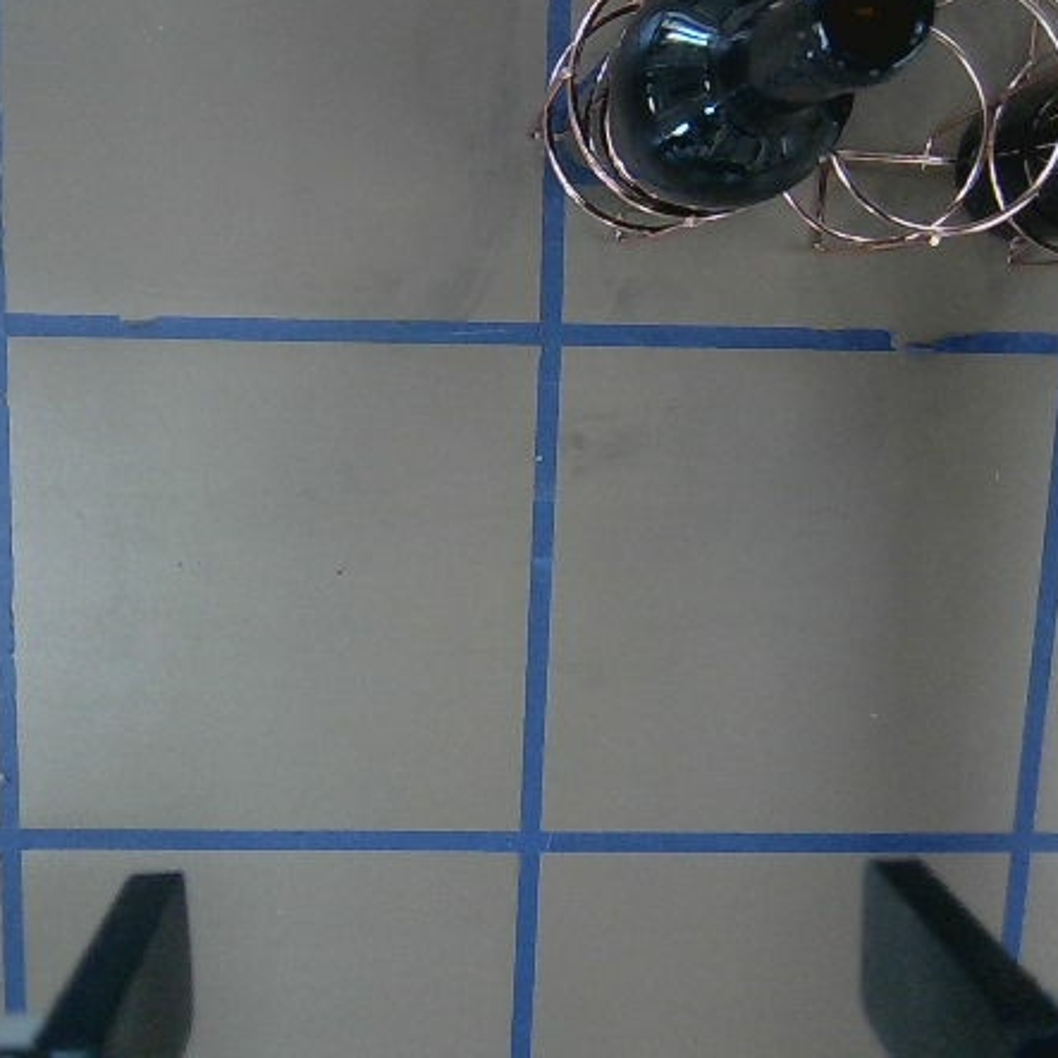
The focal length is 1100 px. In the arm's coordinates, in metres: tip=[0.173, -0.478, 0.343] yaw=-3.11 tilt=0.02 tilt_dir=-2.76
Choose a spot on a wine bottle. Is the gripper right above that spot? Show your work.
Wine bottle: at (741, 65)
Where the gripper would land: (450, 547)
Offset right in the picture ≈ 0.071 m
Offset up in the picture ≈ 0.155 m
Picture right, in the arm's axes = (cos(yaw), sin(yaw)) = (cos(-3.11), sin(-3.11)) = (-1.000, -0.032)
Picture up, in the arm's axes = (-sin(yaw), cos(yaw)) = (0.032, -1.000)
Move = offset right * picture right + offset up * picture up = 0.071 * (-1.000, -0.032) + 0.155 * (0.032, -1.000) = (-0.066, -0.157) m
New position = tip + move = (0.173, -0.478) + (-0.066, -0.157) = (0.107, -0.635) m
Distance to move = sqrt((-0.066)^2 + (-0.157)^2) = 0.170 m
Lined up (within 0.02 m)? 0.170 >= 0.02, so no
